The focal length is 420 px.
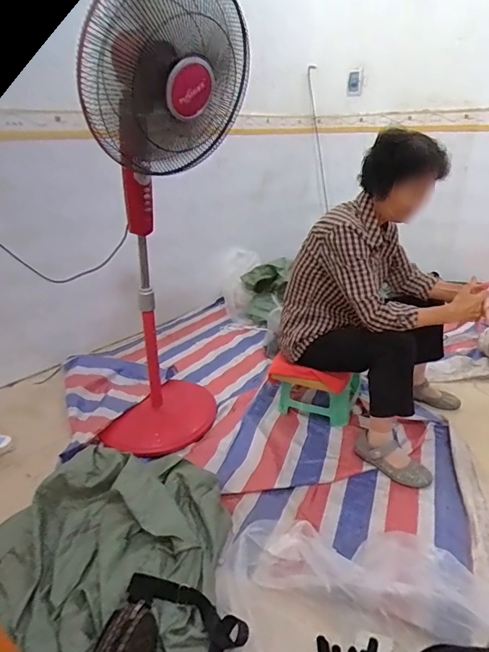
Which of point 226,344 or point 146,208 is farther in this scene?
point 226,344

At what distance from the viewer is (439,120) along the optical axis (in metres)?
2.187

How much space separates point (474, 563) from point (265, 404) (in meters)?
0.783

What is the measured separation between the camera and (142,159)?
1015 mm

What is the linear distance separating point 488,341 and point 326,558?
1.267m

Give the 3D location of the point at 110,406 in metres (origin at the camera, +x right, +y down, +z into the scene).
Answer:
(-0.505, 0.303, 1.631)

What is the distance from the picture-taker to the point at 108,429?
147.8 cm

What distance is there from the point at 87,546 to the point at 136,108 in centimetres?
102.4

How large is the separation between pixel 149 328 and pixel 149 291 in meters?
0.147

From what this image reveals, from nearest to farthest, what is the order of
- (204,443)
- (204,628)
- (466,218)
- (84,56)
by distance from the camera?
(84,56) → (204,628) → (204,443) → (466,218)

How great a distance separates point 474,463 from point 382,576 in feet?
1.760

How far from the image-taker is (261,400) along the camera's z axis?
1.571 meters

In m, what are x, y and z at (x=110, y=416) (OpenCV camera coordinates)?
(-0.485, 0.326, 1.559)

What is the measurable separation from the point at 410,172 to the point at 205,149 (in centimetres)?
54.6

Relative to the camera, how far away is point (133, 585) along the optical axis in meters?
0.944

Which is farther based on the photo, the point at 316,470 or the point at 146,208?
the point at 316,470

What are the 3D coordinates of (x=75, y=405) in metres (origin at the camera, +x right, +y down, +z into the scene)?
(-0.663, 0.311, 1.698)

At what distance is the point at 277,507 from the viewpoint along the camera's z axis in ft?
3.854

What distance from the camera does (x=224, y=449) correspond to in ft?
4.552

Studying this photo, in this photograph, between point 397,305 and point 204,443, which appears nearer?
point 397,305

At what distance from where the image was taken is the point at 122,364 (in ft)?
6.468

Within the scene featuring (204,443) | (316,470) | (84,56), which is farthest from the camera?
(204,443)

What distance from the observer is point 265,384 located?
5.315ft
